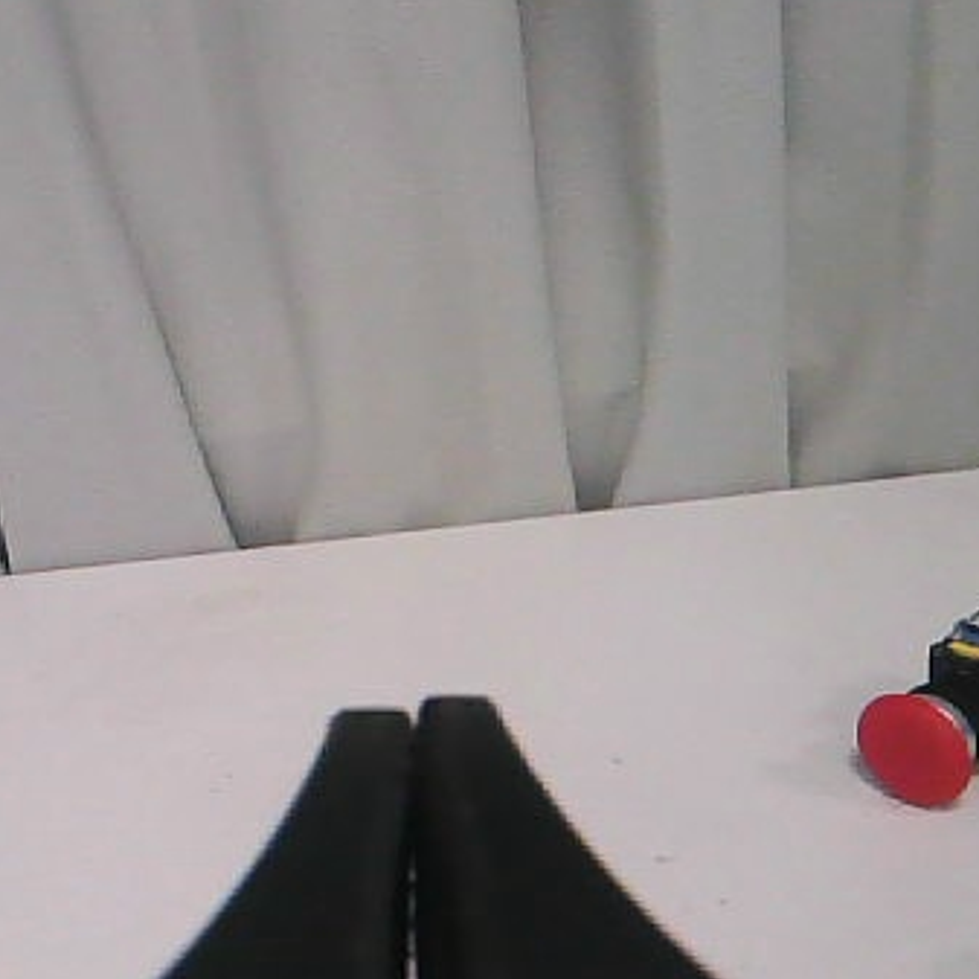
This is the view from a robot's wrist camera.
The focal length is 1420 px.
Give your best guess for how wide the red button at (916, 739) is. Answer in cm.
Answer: The red button at (916, 739): about 3.8 centimetres.
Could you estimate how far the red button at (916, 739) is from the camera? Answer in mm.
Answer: The depth is 473 millimetres.
